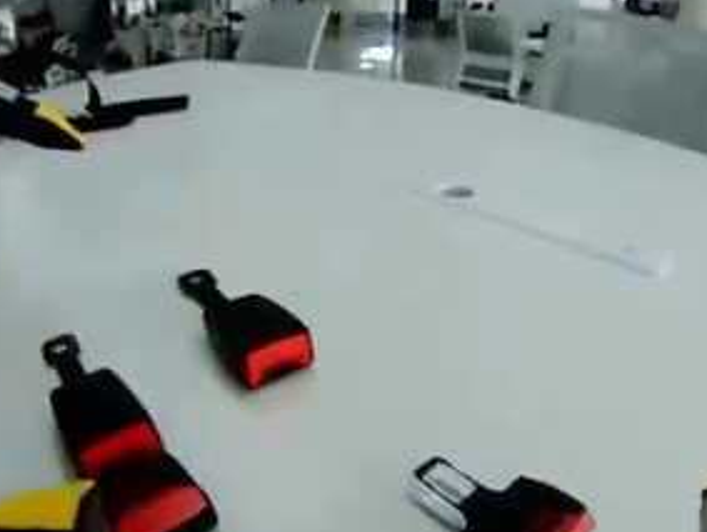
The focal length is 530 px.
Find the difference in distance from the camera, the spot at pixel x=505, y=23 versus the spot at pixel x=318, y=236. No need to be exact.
2.46 m
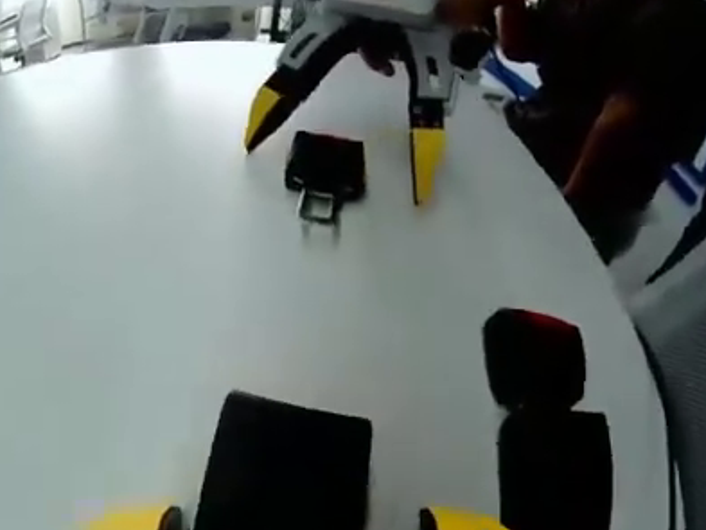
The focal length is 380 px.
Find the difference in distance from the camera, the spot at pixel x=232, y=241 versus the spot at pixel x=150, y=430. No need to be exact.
0.08 m
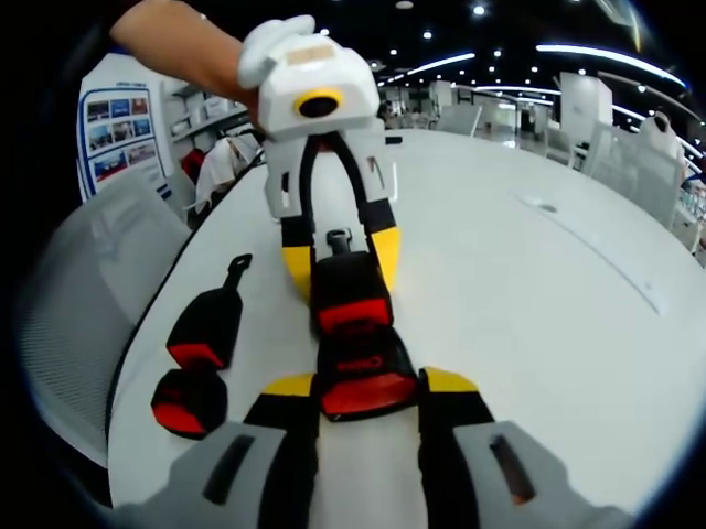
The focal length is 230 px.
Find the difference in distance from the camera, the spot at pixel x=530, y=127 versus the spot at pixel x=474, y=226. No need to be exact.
3.37 m
